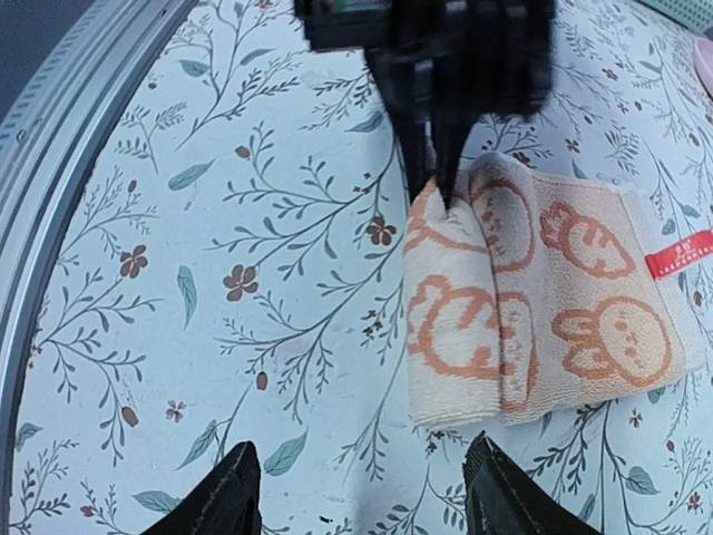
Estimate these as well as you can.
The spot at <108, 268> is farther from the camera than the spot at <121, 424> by 2.7cm.
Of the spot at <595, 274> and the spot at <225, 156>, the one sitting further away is the spot at <225, 156>.
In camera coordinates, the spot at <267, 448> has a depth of 15.0cm.
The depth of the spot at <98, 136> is 20.6cm.
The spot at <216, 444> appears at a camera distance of 14.9cm.
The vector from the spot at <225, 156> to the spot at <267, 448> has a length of 15.6cm.
